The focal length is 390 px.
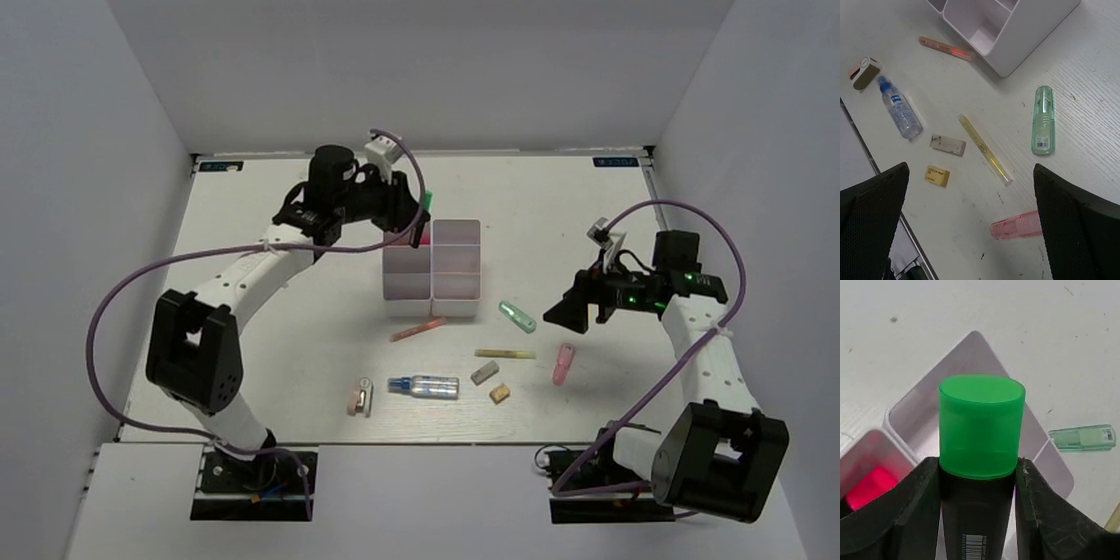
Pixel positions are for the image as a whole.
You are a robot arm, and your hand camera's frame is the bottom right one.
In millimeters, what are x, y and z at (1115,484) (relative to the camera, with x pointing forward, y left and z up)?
(427, -149, -71)

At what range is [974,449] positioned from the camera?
0.392 feet

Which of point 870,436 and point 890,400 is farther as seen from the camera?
point 890,400

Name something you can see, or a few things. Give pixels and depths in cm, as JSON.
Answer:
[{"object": "black marker", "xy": [977, 530], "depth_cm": 14.5}]

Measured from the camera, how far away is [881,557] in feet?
0.226

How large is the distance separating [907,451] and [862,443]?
0.086 ft

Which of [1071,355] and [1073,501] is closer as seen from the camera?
[1073,501]

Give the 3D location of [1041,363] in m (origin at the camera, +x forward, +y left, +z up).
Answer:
(0.446, -0.070, 0.064)

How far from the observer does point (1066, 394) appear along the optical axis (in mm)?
443

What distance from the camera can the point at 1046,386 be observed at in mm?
438

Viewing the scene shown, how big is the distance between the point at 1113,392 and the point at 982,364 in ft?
0.782

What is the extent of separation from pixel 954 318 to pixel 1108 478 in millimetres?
242

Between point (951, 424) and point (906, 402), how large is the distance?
134 mm

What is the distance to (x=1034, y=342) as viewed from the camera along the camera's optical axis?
0.452 metres

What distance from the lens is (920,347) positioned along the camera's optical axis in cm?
40.3

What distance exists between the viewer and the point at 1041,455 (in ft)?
1.067

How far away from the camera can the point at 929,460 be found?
140 mm
